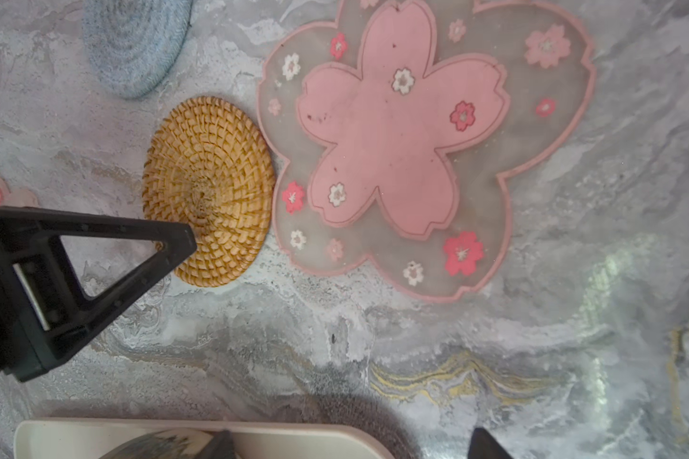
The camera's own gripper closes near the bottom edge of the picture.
(1) What left-right shift would put the TCP in line with the rattan coaster at column 209, row 170, in centimeters?
Solution: left by 8.2 cm
(2) Is the rattan coaster at column 209, row 170 still farther away than 20 cm along the line the tool tip is pointing? Yes or no?
Solution: no
